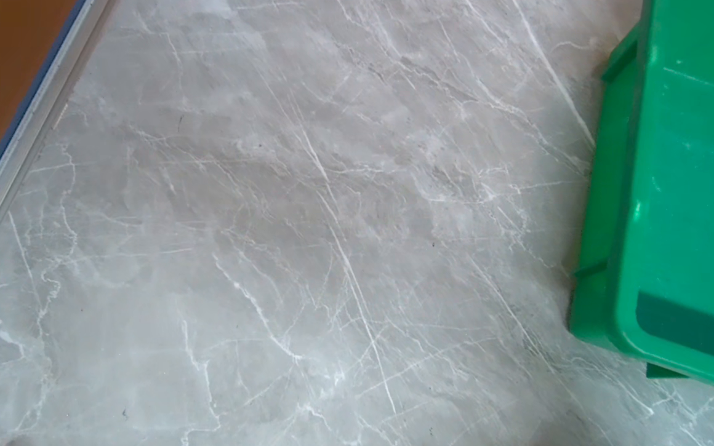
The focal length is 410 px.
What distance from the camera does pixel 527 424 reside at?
0.257 metres

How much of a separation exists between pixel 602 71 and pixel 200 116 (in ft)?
1.008

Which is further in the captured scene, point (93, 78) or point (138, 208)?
point (93, 78)

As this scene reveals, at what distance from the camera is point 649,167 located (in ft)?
0.844

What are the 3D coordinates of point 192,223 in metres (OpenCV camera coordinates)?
(-0.109, 0.001, 0.266)

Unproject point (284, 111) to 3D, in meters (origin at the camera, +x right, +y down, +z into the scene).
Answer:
(-0.053, -0.073, 0.303)

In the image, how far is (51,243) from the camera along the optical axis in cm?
24.8

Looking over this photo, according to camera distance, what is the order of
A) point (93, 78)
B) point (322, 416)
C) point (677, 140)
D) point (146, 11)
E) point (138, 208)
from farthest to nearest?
point (677, 140)
point (146, 11)
point (93, 78)
point (138, 208)
point (322, 416)

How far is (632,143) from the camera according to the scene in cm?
26.6

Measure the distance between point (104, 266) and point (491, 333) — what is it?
0.824 ft

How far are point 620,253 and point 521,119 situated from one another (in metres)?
0.128

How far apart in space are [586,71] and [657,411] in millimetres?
238

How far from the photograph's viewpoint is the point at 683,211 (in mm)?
322

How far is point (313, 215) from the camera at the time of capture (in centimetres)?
28.0

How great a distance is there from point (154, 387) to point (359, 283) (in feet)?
0.457

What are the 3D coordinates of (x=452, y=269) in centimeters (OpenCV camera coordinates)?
(6.3, 3.0, 28.3)

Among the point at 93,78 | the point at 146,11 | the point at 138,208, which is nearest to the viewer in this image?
the point at 138,208

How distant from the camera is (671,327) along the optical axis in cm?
29.1

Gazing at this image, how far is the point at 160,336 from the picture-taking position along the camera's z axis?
9.45 inches

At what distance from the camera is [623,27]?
373 millimetres

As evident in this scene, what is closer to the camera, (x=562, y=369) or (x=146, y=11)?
(x=562, y=369)

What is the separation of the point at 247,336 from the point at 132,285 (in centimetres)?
7.8
